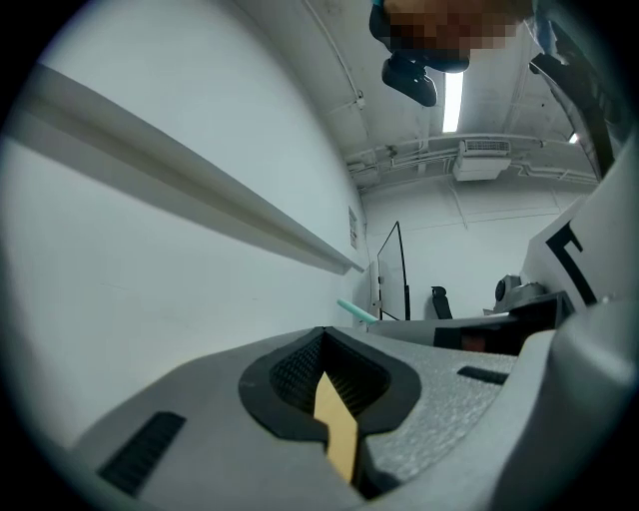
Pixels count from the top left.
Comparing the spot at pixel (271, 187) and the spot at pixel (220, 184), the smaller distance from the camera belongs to the spot at pixel (220, 184).
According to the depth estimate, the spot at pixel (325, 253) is 150 centimeters from the camera.
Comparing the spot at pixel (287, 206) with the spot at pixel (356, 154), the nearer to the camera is the spot at pixel (287, 206).
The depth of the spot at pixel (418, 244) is 235 centimeters.
